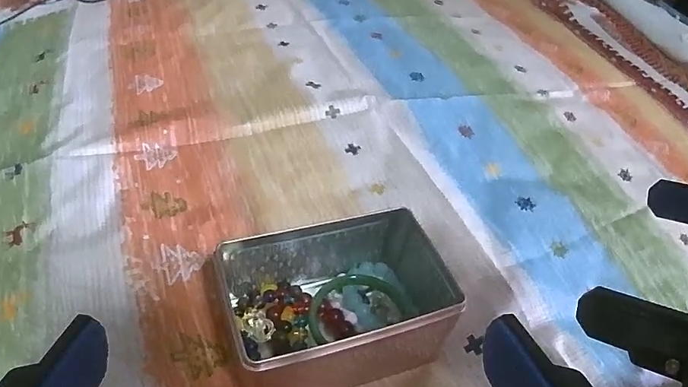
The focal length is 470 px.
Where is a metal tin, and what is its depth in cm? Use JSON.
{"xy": [321, 251], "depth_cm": 33.1}
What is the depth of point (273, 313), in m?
0.32
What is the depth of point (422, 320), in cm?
26.0
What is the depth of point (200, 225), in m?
0.39
